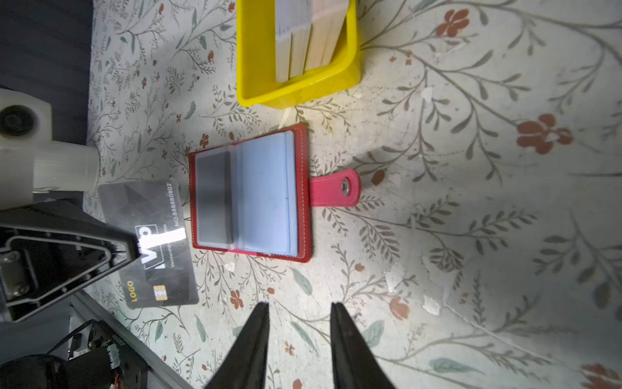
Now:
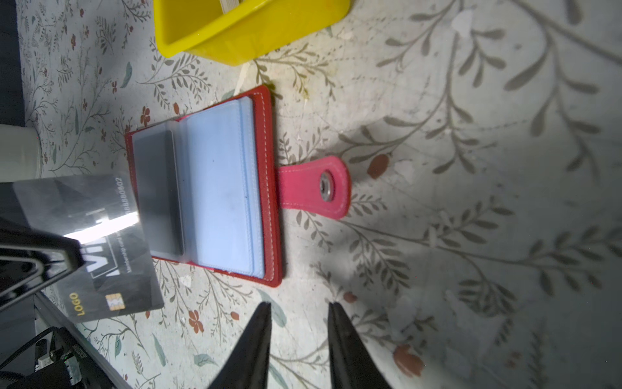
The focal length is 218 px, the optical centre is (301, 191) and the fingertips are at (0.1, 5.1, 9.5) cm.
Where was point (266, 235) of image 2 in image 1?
[300, 225]
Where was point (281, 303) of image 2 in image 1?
[309, 276]
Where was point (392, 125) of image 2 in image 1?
[386, 151]
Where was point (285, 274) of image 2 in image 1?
[313, 254]
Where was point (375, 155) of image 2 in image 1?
[376, 170]
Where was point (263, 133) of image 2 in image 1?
[301, 155]
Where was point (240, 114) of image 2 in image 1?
[285, 142]
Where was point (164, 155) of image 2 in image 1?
[223, 169]
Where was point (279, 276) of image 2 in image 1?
[308, 255]
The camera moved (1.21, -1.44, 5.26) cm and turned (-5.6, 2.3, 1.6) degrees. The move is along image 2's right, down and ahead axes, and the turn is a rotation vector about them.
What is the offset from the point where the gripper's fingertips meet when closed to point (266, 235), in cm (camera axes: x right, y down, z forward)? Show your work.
In image 1: (300, 225)
Lens distortion: small
Without the rotation = (300, 225) rotated by (5.6, -2.3, -1.6) degrees = (292, 204)
Parallax in y = 204 − 235 = -31 px
Pixels from centre = 204 − 191 = 13 px
Depth = (focal length × move down − pixels from centre × move ahead) ÷ parallax = (218 × (-1.44) − 13 × 5.26) ÷ (-31) = (-313.92 − 68.38) ÷ (-31) = -382.3 ÷ (-31) = 12.3 cm
Right of the camera ≈ -2.0 cm
Down from the camera ≈ 2.3 cm
Offset = (right, down, depth) − fingertips = (-2.0, 2.3, 12.3) − (0.1, 5.1, 9.5) = (-2.1, -2.8, 2.8) cm
Would closing now pinch that exact spot? no
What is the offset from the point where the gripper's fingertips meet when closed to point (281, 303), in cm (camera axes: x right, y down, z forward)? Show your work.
In image 1: (309, 276)
Lens distortion: small
Without the rotation = (309, 276) rotated by (5.6, -2.3, -1.6) degrees = (302, 252)
Parallax in y = 252 − 303 = -51 px
Pixels from centre = 252 − 191 = 61 px
Depth = (focal length × move down − pixels from centre × move ahead) ÷ parallax = (218 × (-1.44) − 61 × 5.26) ÷ (-51) = (-313.92 − 320.86) ÷ (-51) = -634.78 ÷ (-51) = 12.4 cm
Right of the camera ≈ -1.2 cm
Down from the camera ≈ 6.0 cm
Offset = (right, down, depth) − fingertips = (-1.2, 6.0, 12.4) − (0.1, 5.1, 9.5) = (-1.3, 0.9, 2.9) cm
Would closing now pinch that exact spot? no
